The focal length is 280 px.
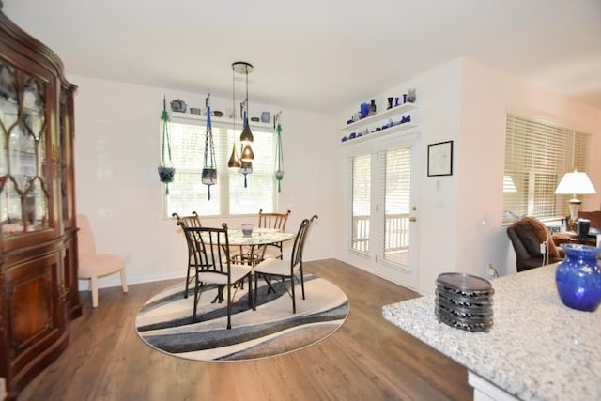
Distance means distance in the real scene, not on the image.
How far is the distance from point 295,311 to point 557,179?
4.46 meters

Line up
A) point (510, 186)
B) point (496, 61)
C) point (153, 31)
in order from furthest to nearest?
1. point (510, 186)
2. point (496, 61)
3. point (153, 31)

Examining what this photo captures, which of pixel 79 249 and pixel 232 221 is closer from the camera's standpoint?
pixel 79 249

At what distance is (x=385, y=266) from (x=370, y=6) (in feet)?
10.5

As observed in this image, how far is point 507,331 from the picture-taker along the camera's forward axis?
0.96 m

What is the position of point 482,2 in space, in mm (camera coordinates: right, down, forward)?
(1380, -1505, 2137)

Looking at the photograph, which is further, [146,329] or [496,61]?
[496,61]

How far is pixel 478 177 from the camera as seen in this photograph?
3.24 meters

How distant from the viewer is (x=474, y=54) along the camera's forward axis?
9.78ft

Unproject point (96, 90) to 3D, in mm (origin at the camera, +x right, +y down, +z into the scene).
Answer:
(-2604, -1401, 3586)

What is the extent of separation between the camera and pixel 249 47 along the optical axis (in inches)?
110

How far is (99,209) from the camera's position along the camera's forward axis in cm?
368

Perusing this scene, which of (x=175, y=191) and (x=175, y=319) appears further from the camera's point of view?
(x=175, y=191)

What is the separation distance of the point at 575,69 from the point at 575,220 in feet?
6.44

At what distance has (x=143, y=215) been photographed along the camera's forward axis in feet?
12.8

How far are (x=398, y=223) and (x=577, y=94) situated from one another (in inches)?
129

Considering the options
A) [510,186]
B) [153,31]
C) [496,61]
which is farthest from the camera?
[510,186]

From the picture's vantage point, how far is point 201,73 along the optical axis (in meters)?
3.42

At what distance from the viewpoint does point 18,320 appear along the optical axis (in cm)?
181

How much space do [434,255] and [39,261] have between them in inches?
147

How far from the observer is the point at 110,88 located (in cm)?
365

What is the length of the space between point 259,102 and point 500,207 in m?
3.68

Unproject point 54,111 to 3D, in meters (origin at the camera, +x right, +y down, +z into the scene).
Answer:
(-1.89, -0.69, 2.17)
